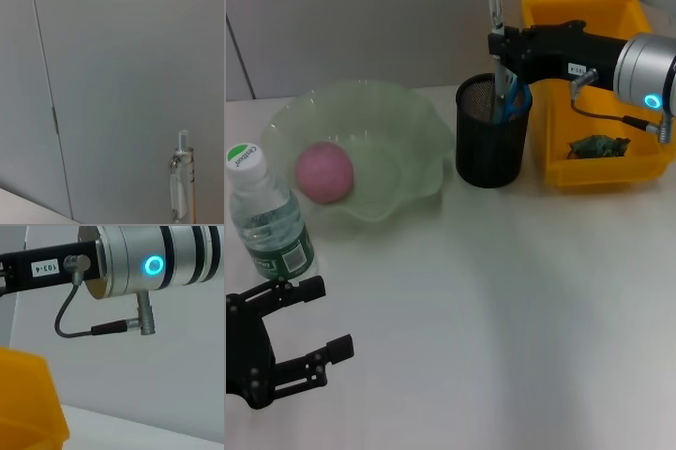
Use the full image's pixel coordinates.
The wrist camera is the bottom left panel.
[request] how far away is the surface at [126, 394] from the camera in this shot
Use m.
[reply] 0.918 metres.
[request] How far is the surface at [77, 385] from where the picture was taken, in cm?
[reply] 93.4 centimetres, roughly.
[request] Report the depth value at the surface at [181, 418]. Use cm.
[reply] About 90.2 centimetres.
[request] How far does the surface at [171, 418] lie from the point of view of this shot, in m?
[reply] It's about 0.906 metres away.
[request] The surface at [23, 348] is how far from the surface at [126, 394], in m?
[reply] They're about 0.157 metres apart.
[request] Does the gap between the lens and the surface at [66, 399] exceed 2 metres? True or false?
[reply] false
